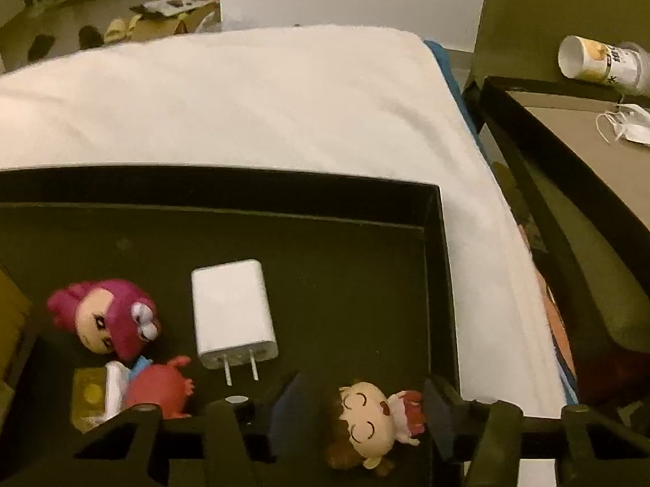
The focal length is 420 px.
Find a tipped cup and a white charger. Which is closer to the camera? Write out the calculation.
Tipped cup: at (603, 59), depth ≈ 43.7 cm
White charger: at (233, 316), depth ≈ 19.0 cm
Depths: 19.0 < 43.7
Closer: white charger
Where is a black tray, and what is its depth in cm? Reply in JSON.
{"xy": [435, 258], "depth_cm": 22.5}
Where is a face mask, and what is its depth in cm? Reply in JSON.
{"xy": [638, 131], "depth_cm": 41.1}
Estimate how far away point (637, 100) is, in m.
0.48
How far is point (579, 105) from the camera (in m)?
0.44
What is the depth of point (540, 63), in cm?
49.9
